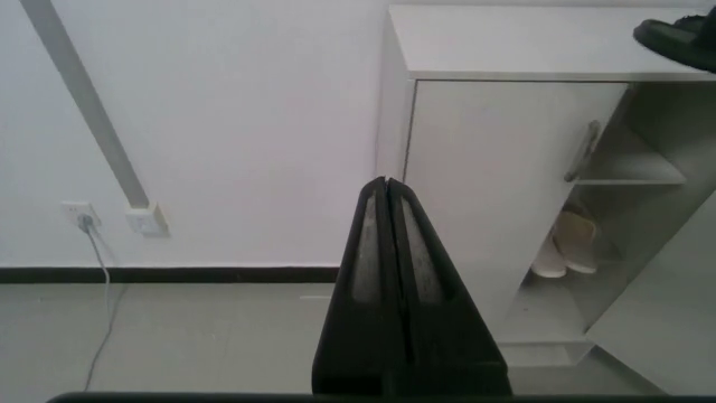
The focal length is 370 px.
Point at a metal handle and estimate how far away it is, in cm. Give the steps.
Location: (587, 147)
Edge pixels: (571, 181), (598, 122)
Size in the image = √((598 - 571)² + (181 - 122)²) = 65 px
Physical size ≈ 9.8 cm
Distance = focal length × physical size / size in the image = 370 × 9.8 / 65 = 55.8 cm
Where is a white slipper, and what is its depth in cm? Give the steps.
Location: (575, 230)
Edge pixels: (555, 243), (592, 242)
Size in the image = √((592 - 555)² + (243 - 242)²) = 37 px
Physical size ≈ 9.0 cm
Distance = focal length × physical size / size in the image = 370 × 9.0 / 37 = 90.0 cm
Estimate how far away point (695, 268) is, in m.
0.707
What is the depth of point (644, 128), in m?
0.799
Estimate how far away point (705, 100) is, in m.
0.662
